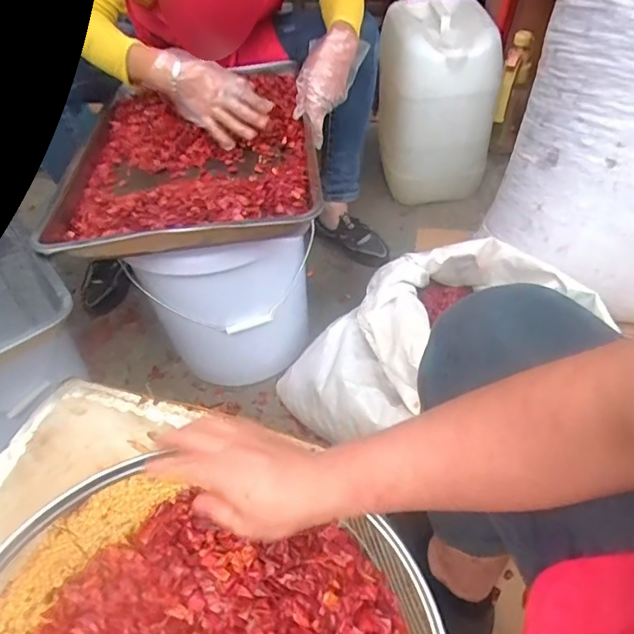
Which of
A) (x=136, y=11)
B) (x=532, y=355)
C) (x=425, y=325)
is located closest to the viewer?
(x=532, y=355)

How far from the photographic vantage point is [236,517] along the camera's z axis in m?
0.420

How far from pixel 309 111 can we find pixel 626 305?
69.7cm

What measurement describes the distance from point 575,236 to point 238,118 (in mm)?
617

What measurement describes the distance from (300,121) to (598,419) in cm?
70.6

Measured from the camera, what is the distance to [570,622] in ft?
1.297

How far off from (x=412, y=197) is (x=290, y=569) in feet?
3.357

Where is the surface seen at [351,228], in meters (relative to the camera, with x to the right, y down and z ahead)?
(0.079, -0.204, 1.223)

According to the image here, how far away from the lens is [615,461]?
0.333m

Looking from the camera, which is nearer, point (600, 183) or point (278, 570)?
point (278, 570)

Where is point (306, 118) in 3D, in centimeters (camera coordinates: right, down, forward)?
(-1.7, -32.1, 86.3)

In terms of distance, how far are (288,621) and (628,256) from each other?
84.9 centimetres

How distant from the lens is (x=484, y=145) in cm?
124.2

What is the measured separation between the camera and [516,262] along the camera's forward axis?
3.062 feet

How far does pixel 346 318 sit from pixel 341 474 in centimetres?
55.2

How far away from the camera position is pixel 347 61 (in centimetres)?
84.6

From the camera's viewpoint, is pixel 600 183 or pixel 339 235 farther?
pixel 339 235

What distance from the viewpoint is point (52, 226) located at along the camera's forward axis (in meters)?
0.762

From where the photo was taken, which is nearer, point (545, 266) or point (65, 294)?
point (65, 294)

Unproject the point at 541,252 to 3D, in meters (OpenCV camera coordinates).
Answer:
(0.417, -0.120, 0.990)

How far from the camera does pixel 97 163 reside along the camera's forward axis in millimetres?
866

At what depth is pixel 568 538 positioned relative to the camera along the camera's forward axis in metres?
0.394

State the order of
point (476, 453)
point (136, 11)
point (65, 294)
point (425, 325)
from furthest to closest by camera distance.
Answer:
1. point (136, 11)
2. point (425, 325)
3. point (65, 294)
4. point (476, 453)
